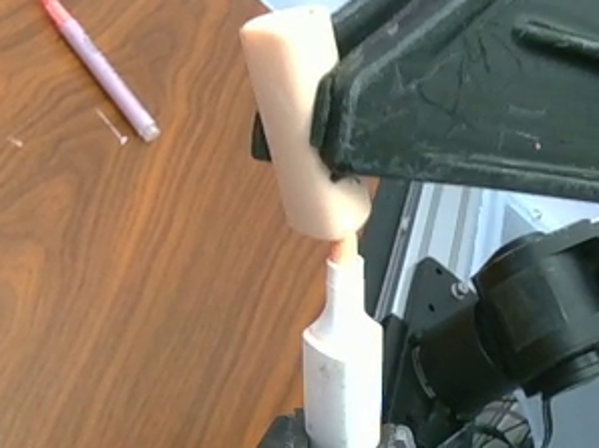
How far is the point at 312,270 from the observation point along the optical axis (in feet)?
1.676

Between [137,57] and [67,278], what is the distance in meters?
0.179

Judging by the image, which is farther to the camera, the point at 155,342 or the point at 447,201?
the point at 447,201

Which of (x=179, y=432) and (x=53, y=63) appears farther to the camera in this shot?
(x=53, y=63)

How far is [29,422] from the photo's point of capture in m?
0.342

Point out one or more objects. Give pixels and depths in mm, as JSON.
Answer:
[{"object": "peach cap", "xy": [290, 93], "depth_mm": 104}]

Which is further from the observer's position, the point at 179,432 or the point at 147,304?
the point at 147,304

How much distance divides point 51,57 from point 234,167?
0.123 m

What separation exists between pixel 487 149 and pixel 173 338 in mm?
316

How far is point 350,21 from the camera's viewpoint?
11.5 centimetres

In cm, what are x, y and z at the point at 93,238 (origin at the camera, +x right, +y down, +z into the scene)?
(-10.5, 0.8, 41.7)

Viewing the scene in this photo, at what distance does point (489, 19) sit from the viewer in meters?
0.115

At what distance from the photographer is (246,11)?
24.66 inches

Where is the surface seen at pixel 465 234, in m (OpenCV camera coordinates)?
(0.139, 0.009, 0.648)

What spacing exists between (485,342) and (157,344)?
0.191m

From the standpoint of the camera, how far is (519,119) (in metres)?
0.122

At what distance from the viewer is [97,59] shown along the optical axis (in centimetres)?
47.9

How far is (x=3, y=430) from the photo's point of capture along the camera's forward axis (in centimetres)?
33.3
